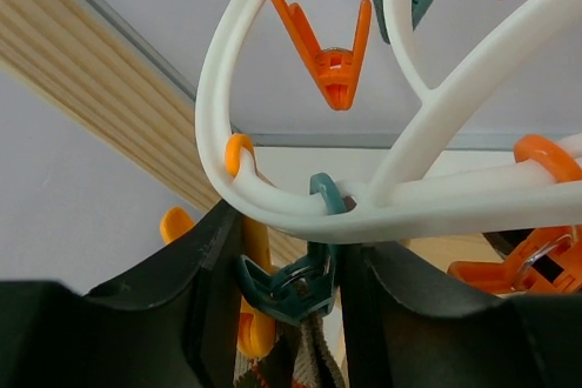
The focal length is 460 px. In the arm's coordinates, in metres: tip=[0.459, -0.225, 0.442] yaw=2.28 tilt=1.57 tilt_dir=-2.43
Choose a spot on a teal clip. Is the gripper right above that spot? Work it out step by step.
Teal clip: at (275, 295)
Spot straight below the gripper: (288, 203)
Error right in the picture: about -0.002 m
Error up in the picture: about -0.033 m
Picture right, in the arm's axes = (cos(yaw), sin(yaw)) = (cos(2.28), sin(2.28)) = (-0.651, 0.759)
Picture up, in the arm's axes = (-sin(yaw), cos(yaw)) = (-0.759, -0.651)
Move = error right * picture right + error up * picture up = -0.002 * (-0.651, 0.759) + (-0.033) * (-0.759, -0.651) = (0.026, 0.020) m
Goal = tip + move = (0.459, -0.225) + (0.026, 0.020) = (0.485, -0.205) m
Length of the move = sqrt(0.026^2 + 0.020^2) = 0.033 m
Lined up (within 0.02 m)? 0.033 >= 0.02, so no
